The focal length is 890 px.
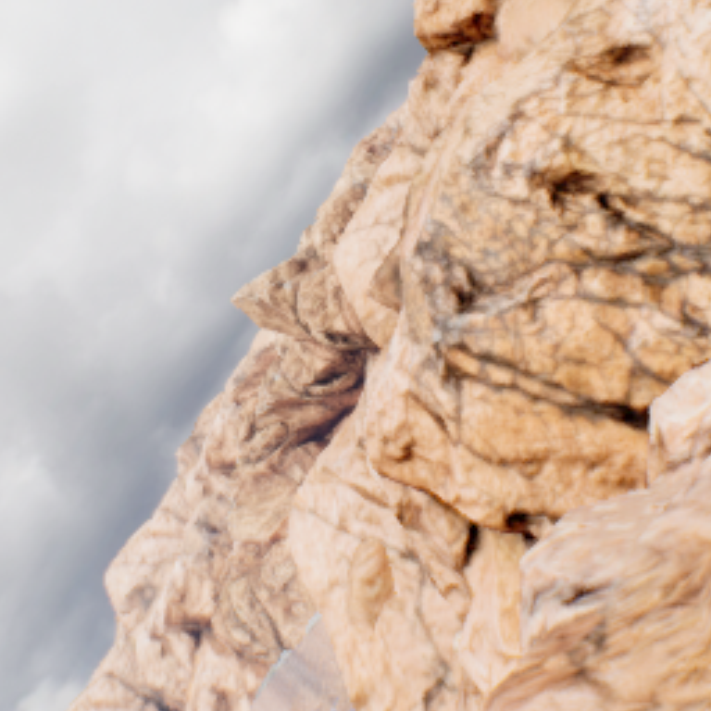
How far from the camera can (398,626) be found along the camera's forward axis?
64.0m

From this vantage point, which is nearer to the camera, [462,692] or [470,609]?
[470,609]

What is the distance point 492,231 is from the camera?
37115 mm

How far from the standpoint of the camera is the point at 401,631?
63847mm

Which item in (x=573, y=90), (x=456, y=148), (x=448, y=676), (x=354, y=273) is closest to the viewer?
(x=573, y=90)

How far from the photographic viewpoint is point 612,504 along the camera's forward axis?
2718 centimetres

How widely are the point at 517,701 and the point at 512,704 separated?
0.13 meters

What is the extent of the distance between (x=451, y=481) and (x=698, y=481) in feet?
66.7

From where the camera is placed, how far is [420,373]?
41137 millimetres

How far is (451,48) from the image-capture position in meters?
58.3

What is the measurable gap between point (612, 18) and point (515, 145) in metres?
7.37

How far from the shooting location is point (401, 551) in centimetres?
6228

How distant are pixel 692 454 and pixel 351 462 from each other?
36510 mm

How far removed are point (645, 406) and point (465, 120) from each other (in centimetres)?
1440

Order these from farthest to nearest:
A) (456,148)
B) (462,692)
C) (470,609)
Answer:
(462,692) → (470,609) → (456,148)

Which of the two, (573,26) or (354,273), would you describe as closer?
(573,26)

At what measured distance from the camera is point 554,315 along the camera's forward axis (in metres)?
35.9

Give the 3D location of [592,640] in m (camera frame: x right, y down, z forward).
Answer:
(4.82, 5.63, 20.05)

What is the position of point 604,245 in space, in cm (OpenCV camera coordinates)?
(944, -449, 3474)

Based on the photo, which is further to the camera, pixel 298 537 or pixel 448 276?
pixel 298 537

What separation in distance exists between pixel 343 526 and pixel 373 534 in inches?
111

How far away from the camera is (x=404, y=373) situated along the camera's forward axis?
141ft

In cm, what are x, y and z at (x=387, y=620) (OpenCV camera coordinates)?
(196, 1735, 6457)
